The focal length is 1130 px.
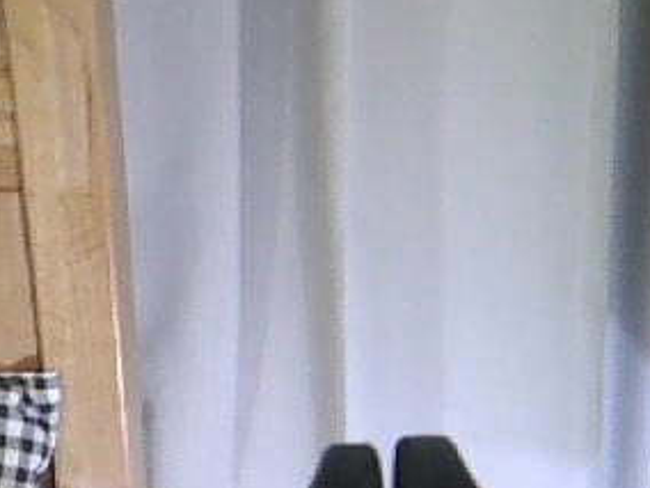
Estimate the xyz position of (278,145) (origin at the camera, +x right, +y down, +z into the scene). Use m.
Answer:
(-0.038, -0.081, 0.933)

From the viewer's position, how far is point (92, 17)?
769 millimetres

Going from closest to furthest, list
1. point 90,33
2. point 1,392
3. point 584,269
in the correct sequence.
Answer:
point 90,33, point 1,392, point 584,269

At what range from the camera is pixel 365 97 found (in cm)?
86.5

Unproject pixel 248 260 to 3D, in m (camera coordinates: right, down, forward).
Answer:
(-0.065, 0.014, 0.969)

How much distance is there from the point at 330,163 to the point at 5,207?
24.0 cm

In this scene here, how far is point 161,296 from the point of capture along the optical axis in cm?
96.4

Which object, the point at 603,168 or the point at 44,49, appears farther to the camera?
the point at 603,168

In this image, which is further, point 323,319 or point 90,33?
point 323,319

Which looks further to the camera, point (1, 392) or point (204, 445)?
point (204, 445)

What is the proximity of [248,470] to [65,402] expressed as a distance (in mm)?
198

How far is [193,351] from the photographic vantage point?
97.7 cm

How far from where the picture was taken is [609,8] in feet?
2.88

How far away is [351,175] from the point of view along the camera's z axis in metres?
0.87

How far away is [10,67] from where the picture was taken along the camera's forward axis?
2.576 feet

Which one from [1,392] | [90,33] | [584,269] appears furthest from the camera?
[584,269]

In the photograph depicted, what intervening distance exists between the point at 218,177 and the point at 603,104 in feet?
1.05

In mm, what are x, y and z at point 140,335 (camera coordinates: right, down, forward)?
(-155, 77, 965)

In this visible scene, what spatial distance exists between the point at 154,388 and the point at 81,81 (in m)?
0.30

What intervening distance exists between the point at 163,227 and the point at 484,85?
0.951 feet

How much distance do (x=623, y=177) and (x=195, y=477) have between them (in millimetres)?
463

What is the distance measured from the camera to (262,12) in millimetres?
907

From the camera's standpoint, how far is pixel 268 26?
0.91m
